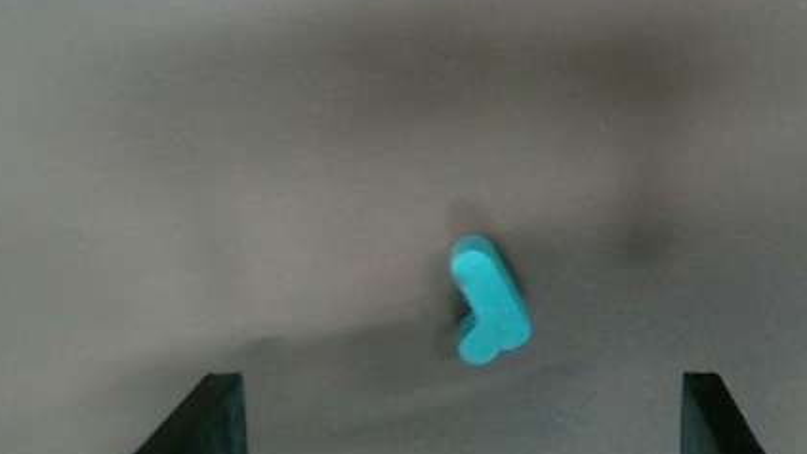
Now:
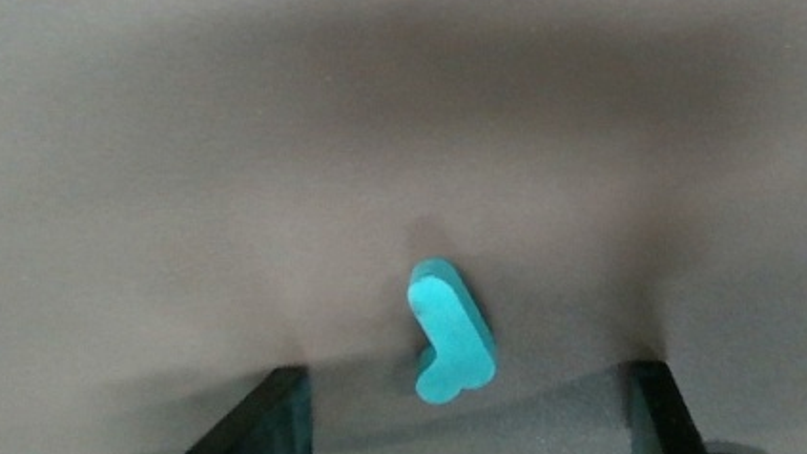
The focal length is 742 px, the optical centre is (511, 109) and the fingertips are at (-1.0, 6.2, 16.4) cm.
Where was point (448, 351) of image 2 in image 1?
[488, 316]
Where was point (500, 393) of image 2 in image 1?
[534, 354]
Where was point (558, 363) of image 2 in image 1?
[584, 326]
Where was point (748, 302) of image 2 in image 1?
[751, 265]
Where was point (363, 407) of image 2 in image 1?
[408, 369]
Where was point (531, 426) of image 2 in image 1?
[560, 383]
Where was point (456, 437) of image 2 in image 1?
[495, 395]
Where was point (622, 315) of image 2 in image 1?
[640, 281]
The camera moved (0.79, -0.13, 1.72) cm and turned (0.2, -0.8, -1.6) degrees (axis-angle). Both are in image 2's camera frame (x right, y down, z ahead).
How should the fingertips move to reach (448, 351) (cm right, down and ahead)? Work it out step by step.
In image 1: (488, 316)
Lens distortion: small
Without the rotation = (488, 316) rotated by (-0.2, 0.8, 1.6) degrees = (493, 318)
Disparity in x = 493 - 448 = 45 px
Pixels from centre = 493 - 511 = -18 px
Depth = (focal length × move right - pixels from centre × move ahead) / disparity = (742 × 0.79 - (-18) × 1.72) / 45 = (586.18 - (-30.96)) / 45 = 617.14 / 45 = 13.7 cm
Right of the camera = (x - centre x) × depth / focal length = (448 - 511) × 13.7 / 742 = -1.2 cm
Down from the camera = (y - centre y) × depth / focal length = (351 - 109) × 13.7 / 742 = 4.5 cm
From the fingertips = (right, down, depth) - fingertips = (-1.2, 4.5, 13.7) - (-1.0, 6.2, 16.4) = (-0.2, -1.7, -2.7) cm
Would the fingertips close on that exact spot? no
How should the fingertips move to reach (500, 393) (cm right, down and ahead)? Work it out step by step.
In image 1: (534, 354)
Lens distortion: small
Without the rotation = (534, 354) rotated by (-0.2, 0.8, 1.6) degrees = (538, 358)
Disparity in x = 538 - 500 = 38 px
Pixels from centre = 538 - 511 = 27 px
Depth = (focal length × move right - pixels from centre × move ahead) / disparity = (742 × 0.79 - 27 × 1.72) / 38 = (586.18 - 46.44) / 38 = 539.74 / 38 = 14.2 cm
Right of the camera = (x - centre x) × depth / focal length = (500 - 511) × 14.2 / 742 = -0.2 cm
Down from the camera = (y - centre y) × depth / focal length = (393 - 109) × 14.2 / 742 = 5.4 cm
From the fingertips = (right, down, depth) - fingertips = (-0.2, 5.4, 14.2) - (-1.0, 6.2, 16.4) = (0.8, -0.8, -2.2) cm
Would the fingertips close on that exact spot? yes
